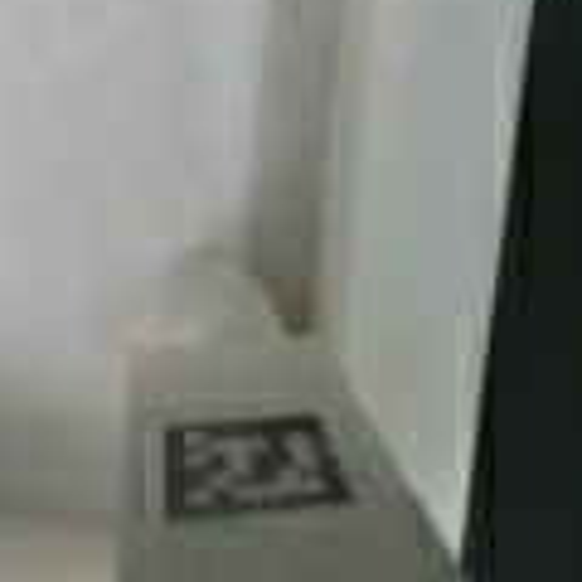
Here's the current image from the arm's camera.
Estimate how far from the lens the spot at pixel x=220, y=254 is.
around 15.6 cm
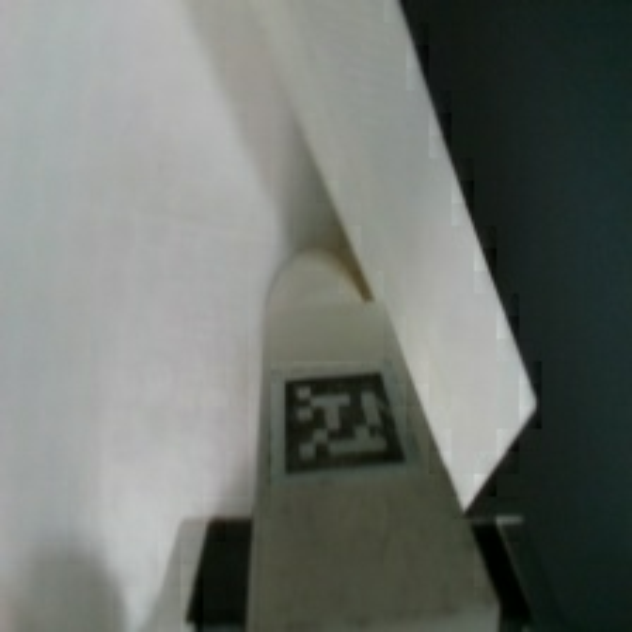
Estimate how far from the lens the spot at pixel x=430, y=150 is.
around 11.1 cm
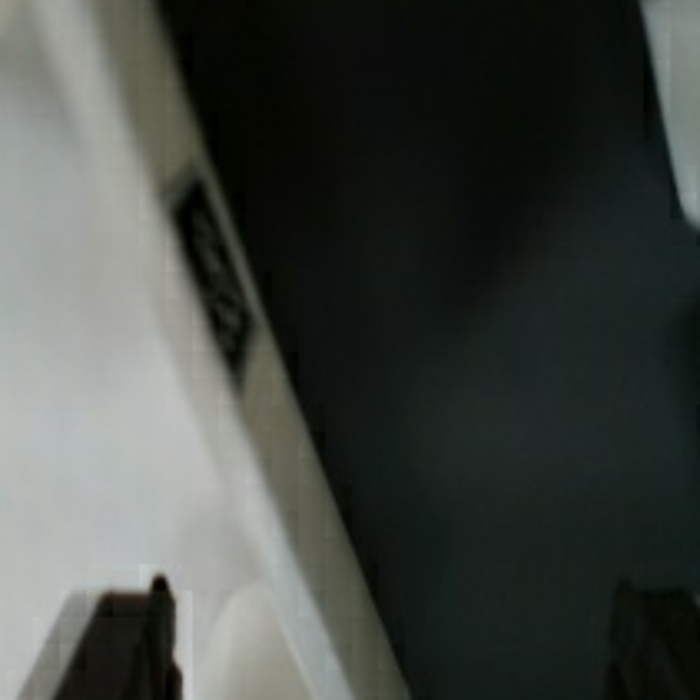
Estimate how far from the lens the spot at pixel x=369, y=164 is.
around 11.0 cm
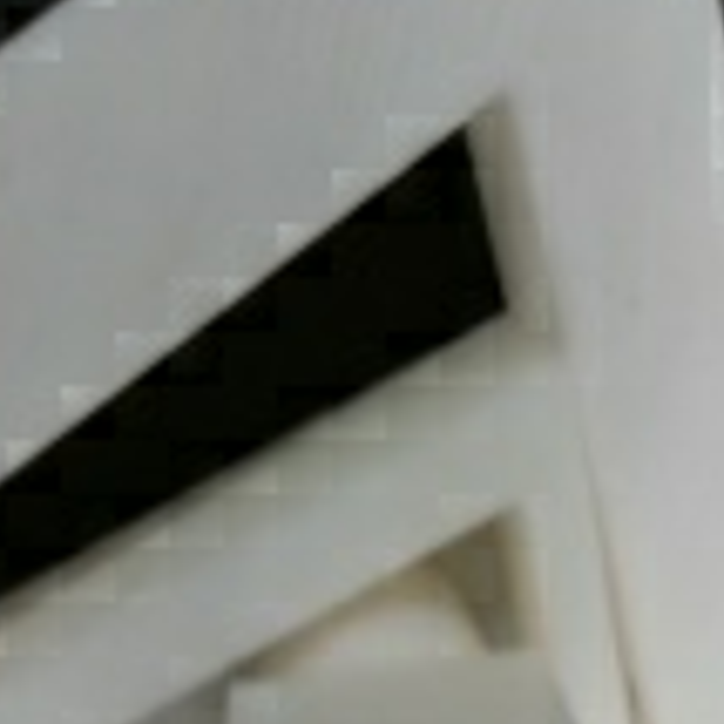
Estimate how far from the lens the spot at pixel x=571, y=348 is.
around 10.1 cm
